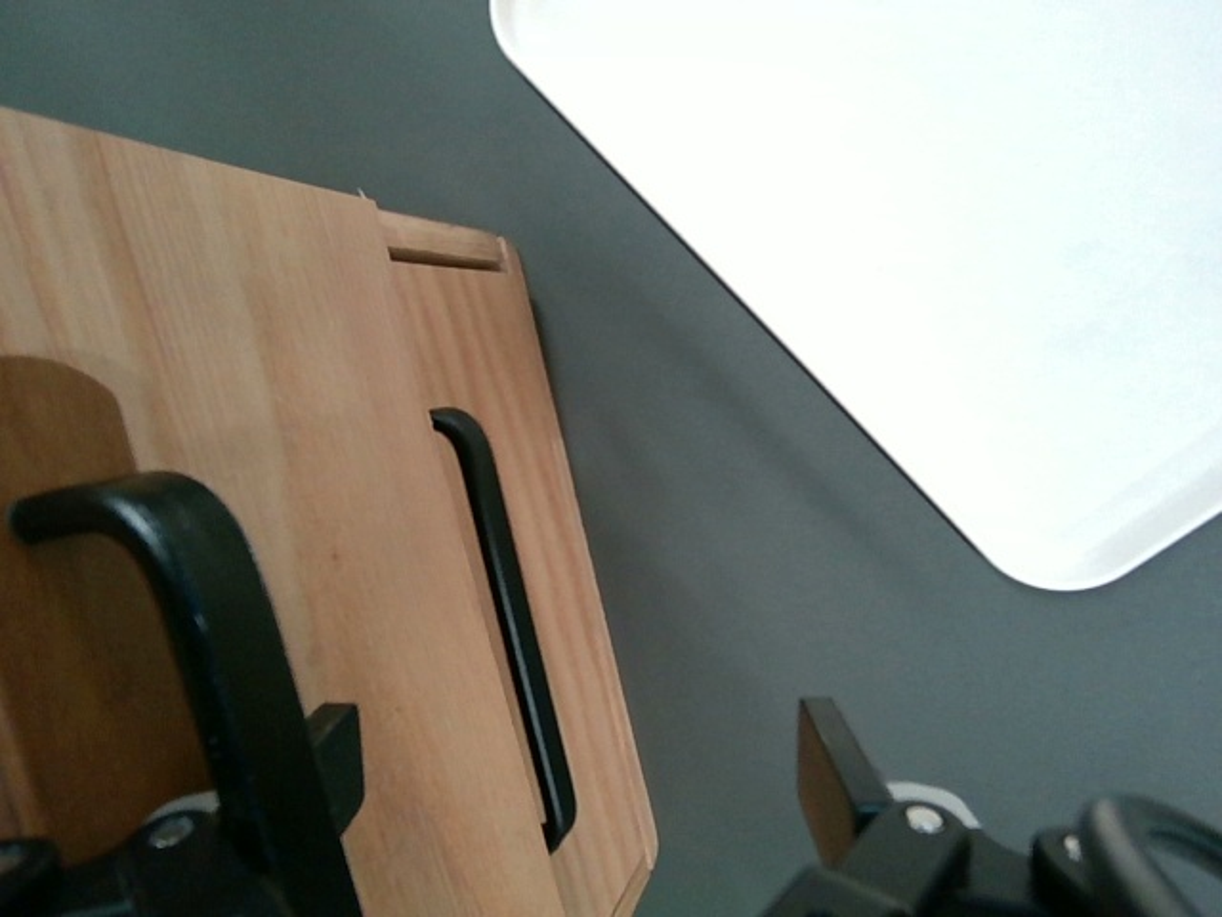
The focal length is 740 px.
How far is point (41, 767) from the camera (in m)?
0.116
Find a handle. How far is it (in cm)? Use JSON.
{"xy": [455, 425], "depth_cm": 25.1}
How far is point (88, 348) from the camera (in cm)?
13.0
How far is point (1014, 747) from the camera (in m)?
0.325
